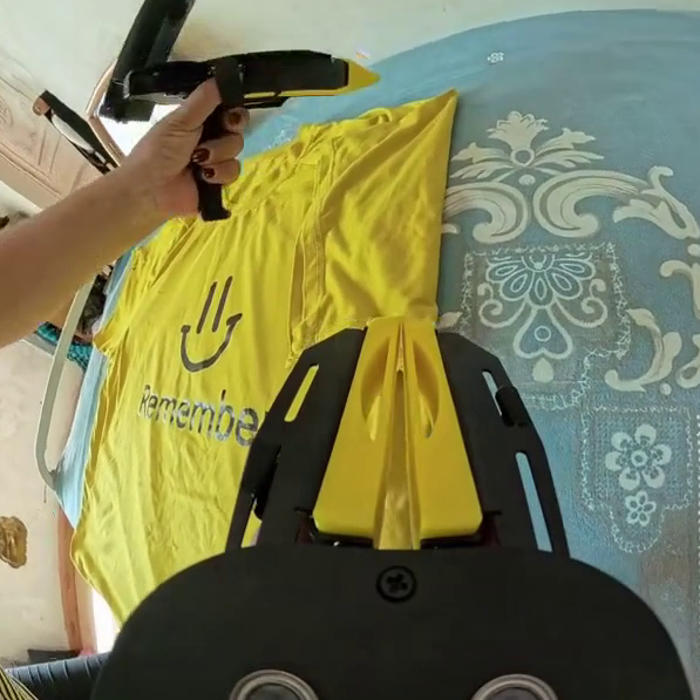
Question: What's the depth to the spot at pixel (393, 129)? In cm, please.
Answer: ~32.1 centimeters

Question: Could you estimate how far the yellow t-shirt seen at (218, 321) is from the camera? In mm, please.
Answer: ~392 millimeters

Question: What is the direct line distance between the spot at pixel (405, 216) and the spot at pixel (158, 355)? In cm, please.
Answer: ~41.5 centimeters

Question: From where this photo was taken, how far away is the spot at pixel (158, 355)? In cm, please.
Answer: ~46.6 centimeters

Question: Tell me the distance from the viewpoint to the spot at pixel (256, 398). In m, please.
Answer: ~0.308 meters

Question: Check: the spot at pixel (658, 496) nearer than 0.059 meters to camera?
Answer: nope

